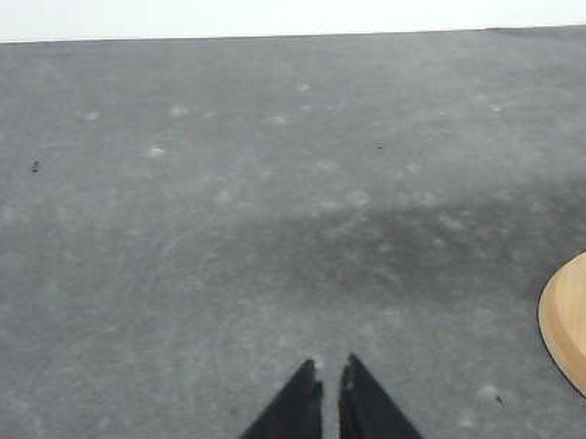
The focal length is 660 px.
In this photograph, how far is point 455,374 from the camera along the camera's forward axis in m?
0.290

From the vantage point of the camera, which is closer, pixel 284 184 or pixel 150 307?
pixel 150 307

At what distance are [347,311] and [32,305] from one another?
0.153m

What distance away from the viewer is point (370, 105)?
55.6 cm

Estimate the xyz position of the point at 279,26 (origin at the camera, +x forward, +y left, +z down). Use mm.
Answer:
(720, 15, -208)

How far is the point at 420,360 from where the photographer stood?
0.296m

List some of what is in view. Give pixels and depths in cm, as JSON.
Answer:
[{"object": "counter", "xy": [136, 237], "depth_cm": 38.3}]

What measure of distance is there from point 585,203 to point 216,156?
25.1cm

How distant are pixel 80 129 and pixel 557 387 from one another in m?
0.380

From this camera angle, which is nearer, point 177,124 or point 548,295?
point 548,295

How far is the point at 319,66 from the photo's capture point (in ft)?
2.097

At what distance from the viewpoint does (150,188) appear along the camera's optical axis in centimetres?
43.1

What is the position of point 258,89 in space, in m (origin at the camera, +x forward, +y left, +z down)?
(0.586, 0.030, -0.114)

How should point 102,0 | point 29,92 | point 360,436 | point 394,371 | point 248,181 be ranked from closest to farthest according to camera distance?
point 360,436 < point 394,371 < point 248,181 < point 29,92 < point 102,0

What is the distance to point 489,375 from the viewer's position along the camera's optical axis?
28.9 centimetres

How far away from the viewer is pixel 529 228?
0.393 meters

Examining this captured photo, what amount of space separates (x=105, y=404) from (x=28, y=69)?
1.419 feet

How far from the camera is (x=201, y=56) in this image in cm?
66.0
